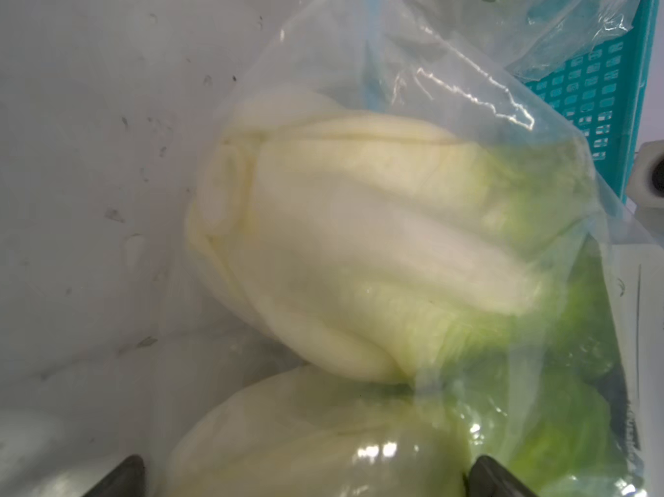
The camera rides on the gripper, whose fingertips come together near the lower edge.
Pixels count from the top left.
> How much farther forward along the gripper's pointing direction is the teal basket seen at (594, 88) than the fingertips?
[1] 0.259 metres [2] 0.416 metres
1
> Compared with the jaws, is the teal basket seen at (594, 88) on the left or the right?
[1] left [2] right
2
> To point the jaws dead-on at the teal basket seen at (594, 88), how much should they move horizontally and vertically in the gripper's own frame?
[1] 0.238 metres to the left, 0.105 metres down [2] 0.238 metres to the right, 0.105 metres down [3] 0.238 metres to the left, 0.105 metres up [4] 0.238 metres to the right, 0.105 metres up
4
